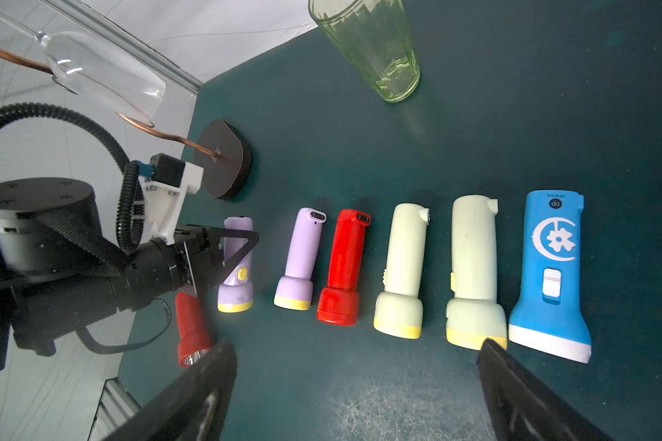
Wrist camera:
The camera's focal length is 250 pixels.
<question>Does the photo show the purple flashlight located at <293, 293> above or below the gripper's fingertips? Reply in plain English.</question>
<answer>In the photo, the purple flashlight located at <293, 293> is above the gripper's fingertips.</answer>
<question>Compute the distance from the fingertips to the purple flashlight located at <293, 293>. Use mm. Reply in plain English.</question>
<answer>The distance separating the purple flashlight located at <293, 293> from the fingertips is 231 millimeters.</answer>
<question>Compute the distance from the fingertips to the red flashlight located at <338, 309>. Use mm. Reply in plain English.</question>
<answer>The distance separating the red flashlight located at <338, 309> from the fingertips is 180 millimeters.</answer>
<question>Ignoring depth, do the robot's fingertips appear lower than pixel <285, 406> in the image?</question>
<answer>No.</answer>
